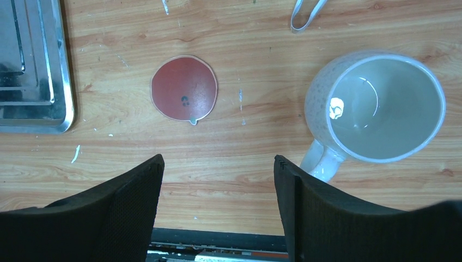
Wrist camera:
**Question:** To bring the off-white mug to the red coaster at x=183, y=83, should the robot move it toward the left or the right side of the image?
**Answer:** left

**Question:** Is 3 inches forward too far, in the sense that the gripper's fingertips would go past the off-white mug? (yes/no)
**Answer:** no

